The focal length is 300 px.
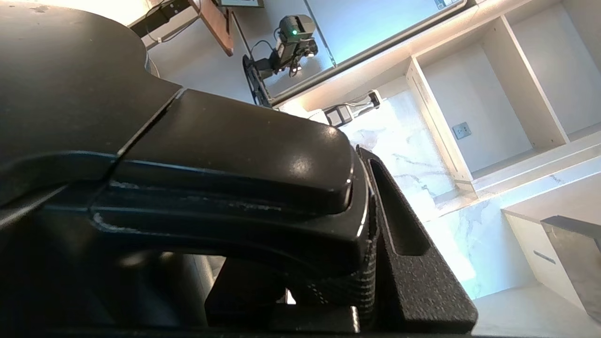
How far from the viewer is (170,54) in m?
1.497

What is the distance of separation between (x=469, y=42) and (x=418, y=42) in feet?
1.466

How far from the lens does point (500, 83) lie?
165.6 cm

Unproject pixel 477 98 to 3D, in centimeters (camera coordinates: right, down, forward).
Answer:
(97.0, -40.1, 168.1)

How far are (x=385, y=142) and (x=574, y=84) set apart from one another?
918mm

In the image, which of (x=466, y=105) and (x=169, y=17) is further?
(x=466, y=105)

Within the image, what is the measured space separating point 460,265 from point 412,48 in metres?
0.996

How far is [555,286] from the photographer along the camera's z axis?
3.411 ft

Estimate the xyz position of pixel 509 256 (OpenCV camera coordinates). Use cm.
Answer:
(82.8, 34.7, 120.7)

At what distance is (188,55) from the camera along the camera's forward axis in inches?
58.26

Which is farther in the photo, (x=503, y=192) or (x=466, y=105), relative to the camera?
(x=466, y=105)

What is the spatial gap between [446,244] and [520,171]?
20.33 inches

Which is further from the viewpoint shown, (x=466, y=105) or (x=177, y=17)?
(x=466, y=105)

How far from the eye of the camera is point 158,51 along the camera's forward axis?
1.503m

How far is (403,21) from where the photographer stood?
51.49 inches

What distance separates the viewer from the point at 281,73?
4.433 ft

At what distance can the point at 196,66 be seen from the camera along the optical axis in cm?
147.7

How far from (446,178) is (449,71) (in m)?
0.608

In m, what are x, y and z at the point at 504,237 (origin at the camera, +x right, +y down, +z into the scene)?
(0.823, 0.274, 1.228)

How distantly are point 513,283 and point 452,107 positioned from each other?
3.121 feet

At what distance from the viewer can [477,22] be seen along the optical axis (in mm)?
1433
